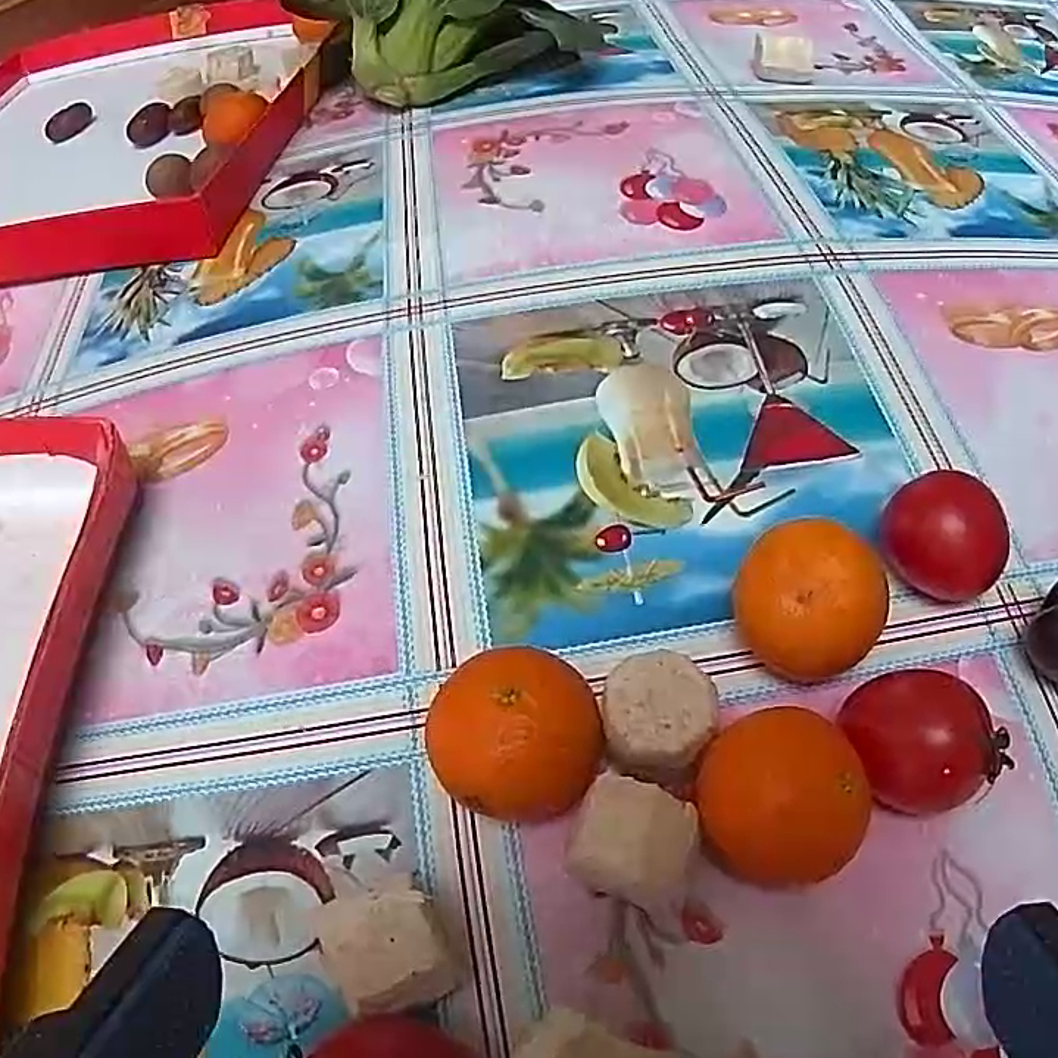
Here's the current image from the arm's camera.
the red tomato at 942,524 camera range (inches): 8.0
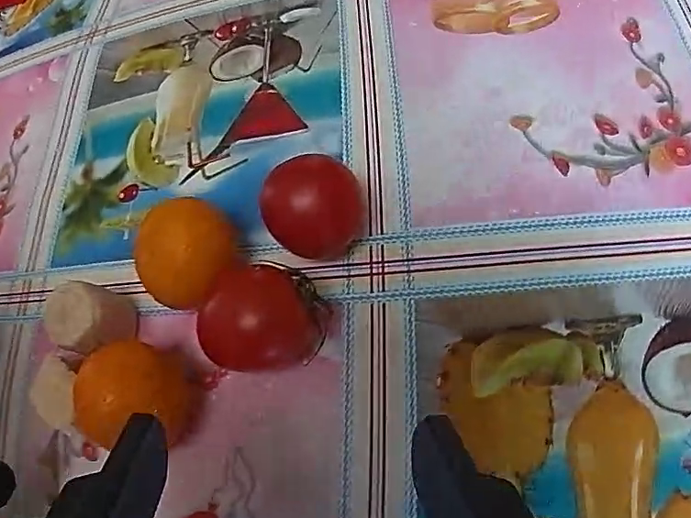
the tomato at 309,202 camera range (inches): 6.5
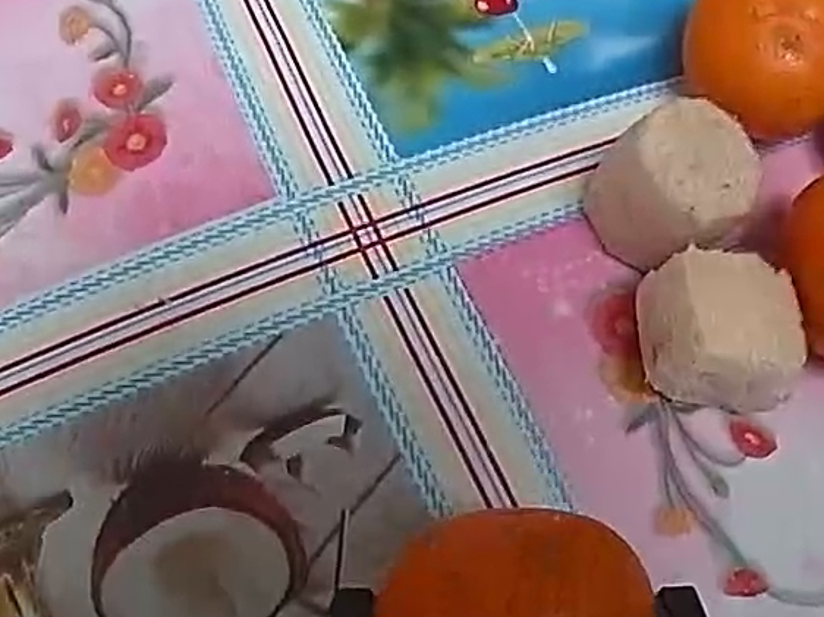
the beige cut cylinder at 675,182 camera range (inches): 5.4
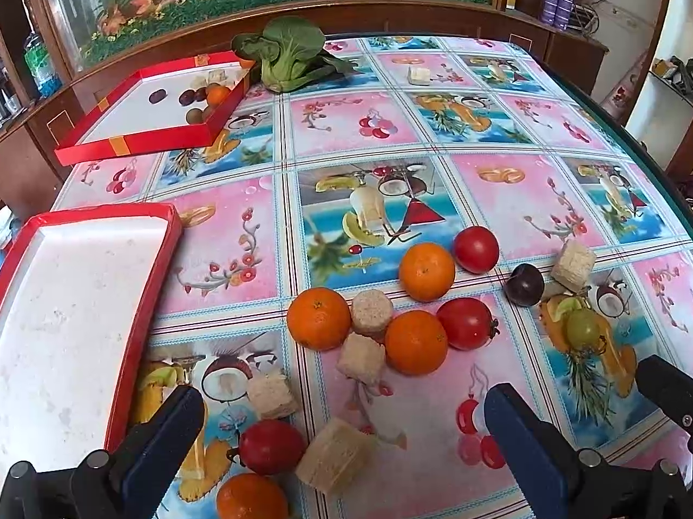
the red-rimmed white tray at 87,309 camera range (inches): 8.3
